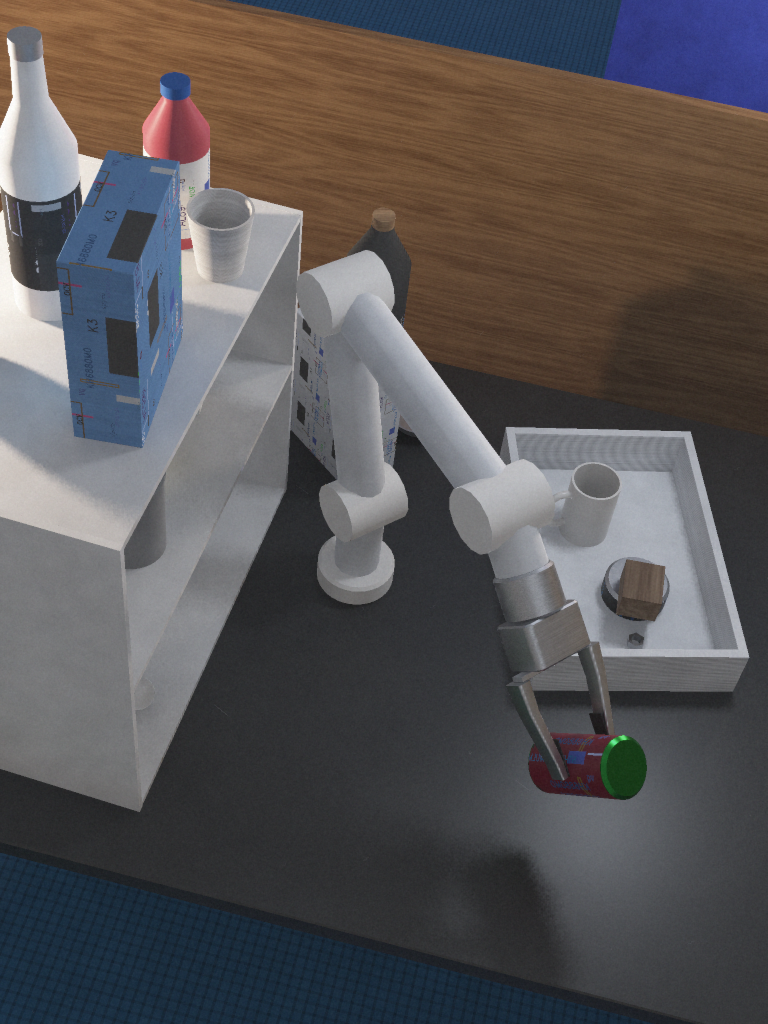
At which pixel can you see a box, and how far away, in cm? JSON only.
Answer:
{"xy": [122, 297], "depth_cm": 124.2}

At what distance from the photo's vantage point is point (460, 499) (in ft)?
4.97

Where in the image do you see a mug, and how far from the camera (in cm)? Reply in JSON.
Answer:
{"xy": [588, 504], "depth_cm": 190.5}

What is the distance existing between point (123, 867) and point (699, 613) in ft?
2.64

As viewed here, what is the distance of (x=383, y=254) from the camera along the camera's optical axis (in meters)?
1.92

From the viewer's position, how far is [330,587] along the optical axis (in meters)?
1.86

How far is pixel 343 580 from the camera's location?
1.85 m

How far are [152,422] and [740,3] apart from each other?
6.007 feet

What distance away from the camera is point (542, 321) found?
7.715 feet

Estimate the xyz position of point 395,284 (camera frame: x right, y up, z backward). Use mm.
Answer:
(15, 302, -1941)

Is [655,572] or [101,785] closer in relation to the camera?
[101,785]

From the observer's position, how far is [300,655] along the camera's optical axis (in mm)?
1815

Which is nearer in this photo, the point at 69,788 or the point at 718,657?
the point at 69,788

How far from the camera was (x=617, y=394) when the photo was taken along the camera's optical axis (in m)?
2.43

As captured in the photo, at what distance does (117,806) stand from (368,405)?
53.9 centimetres

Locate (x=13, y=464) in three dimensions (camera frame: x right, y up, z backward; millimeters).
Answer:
(-344, 44, -1356)

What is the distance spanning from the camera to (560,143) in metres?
2.10

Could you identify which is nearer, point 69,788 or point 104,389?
point 104,389

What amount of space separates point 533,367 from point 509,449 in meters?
0.49
